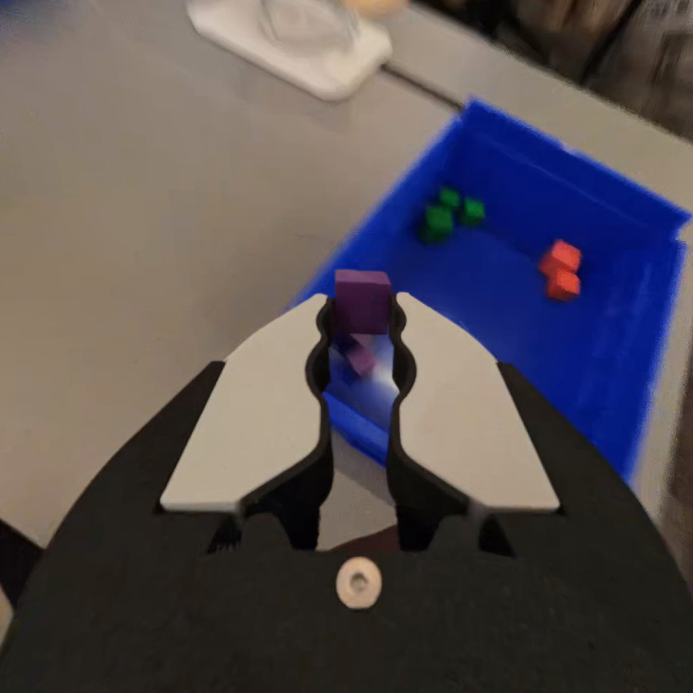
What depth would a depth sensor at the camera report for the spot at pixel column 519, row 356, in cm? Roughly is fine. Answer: 34 centimeters
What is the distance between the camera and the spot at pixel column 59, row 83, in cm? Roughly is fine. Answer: 39 centimeters
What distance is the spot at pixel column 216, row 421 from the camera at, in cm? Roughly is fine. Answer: 8 centimeters
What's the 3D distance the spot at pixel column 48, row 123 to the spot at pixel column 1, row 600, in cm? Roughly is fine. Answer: 44 centimeters
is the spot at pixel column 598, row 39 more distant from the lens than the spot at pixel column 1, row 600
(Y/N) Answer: Y
